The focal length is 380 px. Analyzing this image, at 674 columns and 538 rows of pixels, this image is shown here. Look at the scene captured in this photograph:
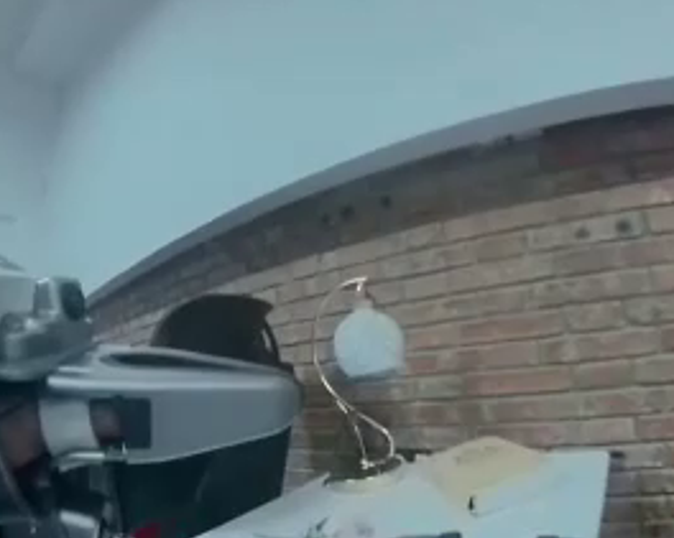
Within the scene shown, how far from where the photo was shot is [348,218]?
40.97 inches

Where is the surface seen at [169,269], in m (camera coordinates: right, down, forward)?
(-0.656, -0.013, 1.613)

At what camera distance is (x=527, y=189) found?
0.742 m

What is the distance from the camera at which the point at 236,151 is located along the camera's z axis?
115.7 centimetres

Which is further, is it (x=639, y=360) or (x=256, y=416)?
(x=639, y=360)

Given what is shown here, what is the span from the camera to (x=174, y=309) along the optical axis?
0.752 metres

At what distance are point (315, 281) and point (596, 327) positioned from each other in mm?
726

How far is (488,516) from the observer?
0.437 meters

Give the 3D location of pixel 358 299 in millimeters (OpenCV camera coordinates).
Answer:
(41, 59, 773)

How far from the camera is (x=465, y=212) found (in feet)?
2.715

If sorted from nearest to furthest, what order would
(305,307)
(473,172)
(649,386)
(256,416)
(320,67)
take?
1. (256,416)
2. (649,386)
3. (473,172)
4. (320,67)
5. (305,307)

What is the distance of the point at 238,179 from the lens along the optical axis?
1.131 meters

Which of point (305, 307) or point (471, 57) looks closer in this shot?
point (471, 57)

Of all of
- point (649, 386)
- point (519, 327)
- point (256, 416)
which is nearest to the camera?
point (256, 416)

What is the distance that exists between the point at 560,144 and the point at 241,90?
0.914m

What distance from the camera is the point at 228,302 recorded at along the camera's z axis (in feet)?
2.666

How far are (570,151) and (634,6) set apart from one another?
316mm

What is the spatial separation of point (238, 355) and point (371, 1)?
883 mm

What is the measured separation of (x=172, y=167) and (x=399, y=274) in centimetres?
92.6

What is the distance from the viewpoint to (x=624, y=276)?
59.0 centimetres

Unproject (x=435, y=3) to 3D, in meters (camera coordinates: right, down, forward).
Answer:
(0.170, -0.604, 0.807)

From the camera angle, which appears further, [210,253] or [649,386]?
[210,253]

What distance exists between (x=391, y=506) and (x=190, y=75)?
1.507 m
